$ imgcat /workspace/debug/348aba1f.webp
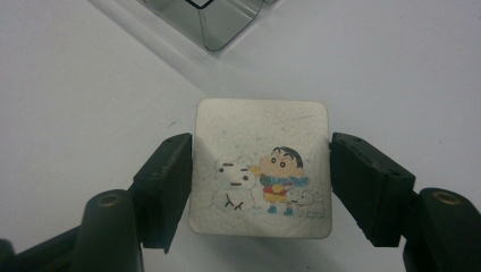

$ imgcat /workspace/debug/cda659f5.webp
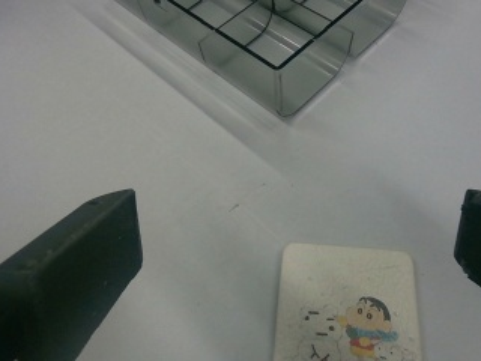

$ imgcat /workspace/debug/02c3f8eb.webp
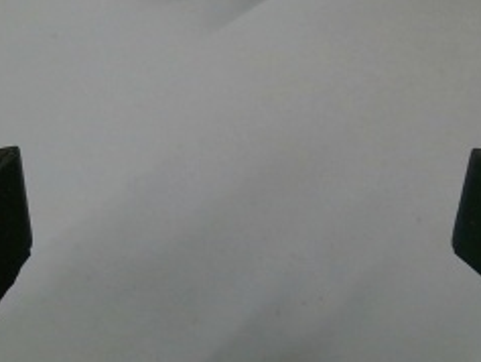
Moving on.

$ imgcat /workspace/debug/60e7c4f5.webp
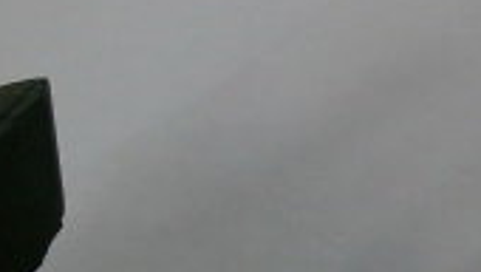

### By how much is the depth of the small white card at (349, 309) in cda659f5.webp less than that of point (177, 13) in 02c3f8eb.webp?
10 centimeters

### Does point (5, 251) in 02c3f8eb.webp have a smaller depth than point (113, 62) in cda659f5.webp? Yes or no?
yes

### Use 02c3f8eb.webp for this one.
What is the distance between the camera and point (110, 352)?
15 centimeters

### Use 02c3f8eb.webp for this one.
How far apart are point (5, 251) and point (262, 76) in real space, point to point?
15 centimeters

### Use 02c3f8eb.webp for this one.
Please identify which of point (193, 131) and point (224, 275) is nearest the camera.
point (224, 275)

